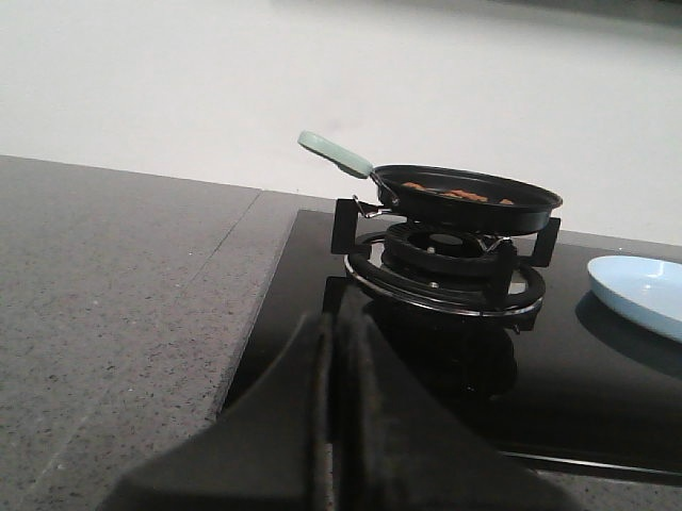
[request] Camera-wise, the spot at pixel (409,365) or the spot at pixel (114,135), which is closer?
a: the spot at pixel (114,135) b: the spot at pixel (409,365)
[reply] b: the spot at pixel (409,365)
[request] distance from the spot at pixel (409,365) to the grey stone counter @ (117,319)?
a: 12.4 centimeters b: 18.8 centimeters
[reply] b: 18.8 centimeters
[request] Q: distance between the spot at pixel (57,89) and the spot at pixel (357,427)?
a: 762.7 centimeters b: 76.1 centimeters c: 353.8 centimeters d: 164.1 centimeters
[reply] b: 76.1 centimeters
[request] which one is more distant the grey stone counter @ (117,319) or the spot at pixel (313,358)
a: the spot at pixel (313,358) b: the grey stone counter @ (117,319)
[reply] b: the grey stone counter @ (117,319)
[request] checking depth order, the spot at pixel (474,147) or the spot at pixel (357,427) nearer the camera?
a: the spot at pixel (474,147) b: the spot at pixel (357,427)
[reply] b: the spot at pixel (357,427)
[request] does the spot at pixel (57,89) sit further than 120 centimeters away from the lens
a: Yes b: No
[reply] b: No
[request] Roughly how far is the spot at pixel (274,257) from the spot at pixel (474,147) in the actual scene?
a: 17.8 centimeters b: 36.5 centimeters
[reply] b: 36.5 centimeters
